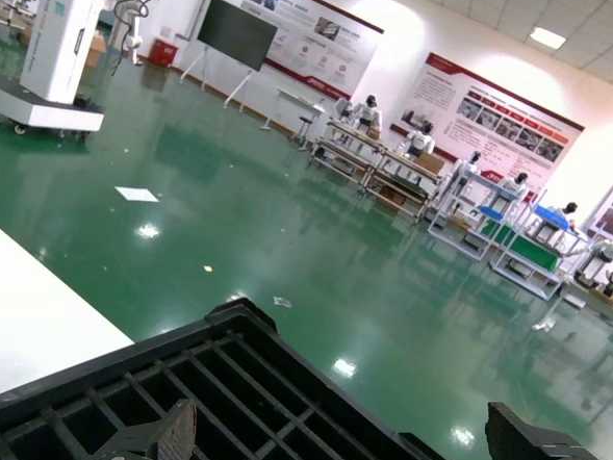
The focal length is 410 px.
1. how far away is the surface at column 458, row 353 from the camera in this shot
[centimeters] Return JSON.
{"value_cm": 300.9}
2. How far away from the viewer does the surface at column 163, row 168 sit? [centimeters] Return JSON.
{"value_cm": 356.3}
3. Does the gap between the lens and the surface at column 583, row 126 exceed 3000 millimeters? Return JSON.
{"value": true}
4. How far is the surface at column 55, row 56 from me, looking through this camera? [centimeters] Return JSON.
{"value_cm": 269.1}
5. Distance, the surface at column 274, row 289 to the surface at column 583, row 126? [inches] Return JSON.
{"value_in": 239.3}
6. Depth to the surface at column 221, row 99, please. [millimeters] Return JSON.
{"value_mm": 7795}
